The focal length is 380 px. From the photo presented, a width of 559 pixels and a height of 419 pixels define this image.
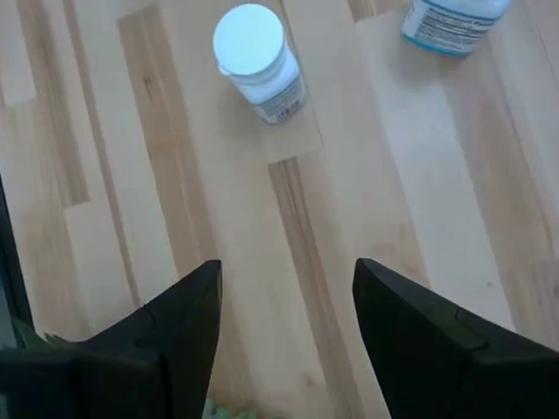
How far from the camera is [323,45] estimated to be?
278 millimetres

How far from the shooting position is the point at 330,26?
0.911ft

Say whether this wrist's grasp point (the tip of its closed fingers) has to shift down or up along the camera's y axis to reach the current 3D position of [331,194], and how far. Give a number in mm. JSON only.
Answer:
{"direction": "up", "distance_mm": 30}

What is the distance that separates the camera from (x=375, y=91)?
27.3 cm

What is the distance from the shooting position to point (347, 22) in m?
0.276

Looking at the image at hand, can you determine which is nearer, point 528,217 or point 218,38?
point 218,38

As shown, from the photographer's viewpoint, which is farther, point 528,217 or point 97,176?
point 97,176

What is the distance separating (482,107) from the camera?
263 millimetres

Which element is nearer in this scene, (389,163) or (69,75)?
(389,163)

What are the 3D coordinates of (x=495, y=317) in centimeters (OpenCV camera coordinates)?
(14.4, 7.2, 25.9)

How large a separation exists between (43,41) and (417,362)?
37.5 cm

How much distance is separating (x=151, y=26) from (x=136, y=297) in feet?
0.721

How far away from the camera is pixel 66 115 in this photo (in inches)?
12.12

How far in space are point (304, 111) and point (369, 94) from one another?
4.7cm

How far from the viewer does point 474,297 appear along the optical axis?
261 mm

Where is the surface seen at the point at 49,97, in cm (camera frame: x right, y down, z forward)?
(-19.8, -9.7, 31.0)

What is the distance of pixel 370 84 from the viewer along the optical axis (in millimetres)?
273

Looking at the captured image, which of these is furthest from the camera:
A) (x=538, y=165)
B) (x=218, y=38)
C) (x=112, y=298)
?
(x=112, y=298)

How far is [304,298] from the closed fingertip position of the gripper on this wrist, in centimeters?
17.5

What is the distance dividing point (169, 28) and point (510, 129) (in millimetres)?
261

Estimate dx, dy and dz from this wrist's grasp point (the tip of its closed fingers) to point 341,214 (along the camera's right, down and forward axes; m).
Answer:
(0.041, -0.016, 0.165)

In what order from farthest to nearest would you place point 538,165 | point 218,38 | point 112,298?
point 112,298, point 538,165, point 218,38

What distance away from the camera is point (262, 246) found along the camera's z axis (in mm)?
283

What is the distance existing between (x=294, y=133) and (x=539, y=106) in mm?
162

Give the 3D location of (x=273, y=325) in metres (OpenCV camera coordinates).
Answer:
(-0.005, 0.086, 0.281)

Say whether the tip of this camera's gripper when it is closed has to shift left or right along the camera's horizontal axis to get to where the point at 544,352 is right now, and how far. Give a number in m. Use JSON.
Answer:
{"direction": "right", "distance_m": 0.038}
